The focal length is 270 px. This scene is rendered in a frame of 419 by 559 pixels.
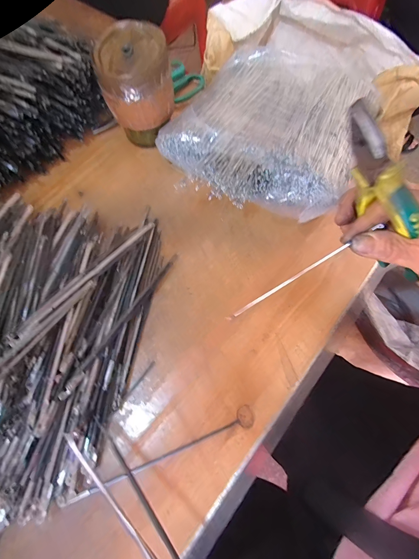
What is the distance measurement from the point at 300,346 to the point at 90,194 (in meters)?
0.324

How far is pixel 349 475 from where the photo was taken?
14.71 inches

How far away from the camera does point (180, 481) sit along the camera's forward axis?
253 millimetres

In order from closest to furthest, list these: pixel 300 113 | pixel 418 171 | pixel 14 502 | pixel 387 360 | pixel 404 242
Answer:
pixel 404 242
pixel 14 502
pixel 300 113
pixel 387 360
pixel 418 171

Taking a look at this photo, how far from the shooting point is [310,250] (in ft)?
1.064

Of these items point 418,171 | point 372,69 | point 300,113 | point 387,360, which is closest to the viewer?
point 300,113

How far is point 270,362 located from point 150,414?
0.437 ft

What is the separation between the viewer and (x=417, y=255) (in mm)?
195

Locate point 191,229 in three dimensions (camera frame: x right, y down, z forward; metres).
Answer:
(-0.023, -0.063, 0.348)

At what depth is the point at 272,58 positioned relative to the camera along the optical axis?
0.353 meters

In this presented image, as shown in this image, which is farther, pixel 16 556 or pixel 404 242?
pixel 16 556

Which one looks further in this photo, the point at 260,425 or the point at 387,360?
the point at 387,360

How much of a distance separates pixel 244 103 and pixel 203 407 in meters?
0.349

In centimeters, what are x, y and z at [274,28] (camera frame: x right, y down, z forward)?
(10.9, -41.6, 45.7)

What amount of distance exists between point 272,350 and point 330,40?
484mm

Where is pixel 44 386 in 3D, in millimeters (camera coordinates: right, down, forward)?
(-150, 98, 250)

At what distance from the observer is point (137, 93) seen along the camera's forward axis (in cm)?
30.9

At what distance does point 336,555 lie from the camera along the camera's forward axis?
272 mm

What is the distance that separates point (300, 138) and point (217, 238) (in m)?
0.142

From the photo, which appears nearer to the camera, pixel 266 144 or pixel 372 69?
pixel 266 144

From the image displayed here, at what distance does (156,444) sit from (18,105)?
40.8cm

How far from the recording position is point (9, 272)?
27.7 centimetres

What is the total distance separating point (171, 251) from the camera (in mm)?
333
